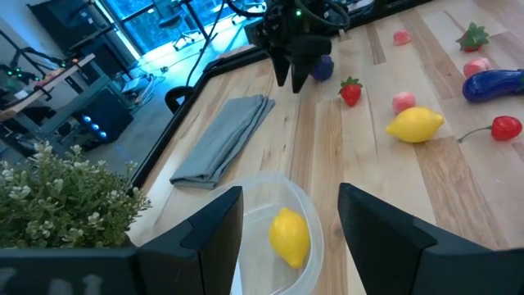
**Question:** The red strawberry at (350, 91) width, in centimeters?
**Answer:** 3.7 cm.

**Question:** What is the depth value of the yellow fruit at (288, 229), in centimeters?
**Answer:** 26.9 cm.

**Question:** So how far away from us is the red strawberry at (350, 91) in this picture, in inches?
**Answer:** 17.1 in.

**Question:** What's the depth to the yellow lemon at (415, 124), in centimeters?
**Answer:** 31.7 cm.

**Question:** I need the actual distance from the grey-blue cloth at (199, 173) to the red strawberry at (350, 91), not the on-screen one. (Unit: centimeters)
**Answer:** 28.3 cm.

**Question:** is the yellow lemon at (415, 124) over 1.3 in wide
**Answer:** Yes.

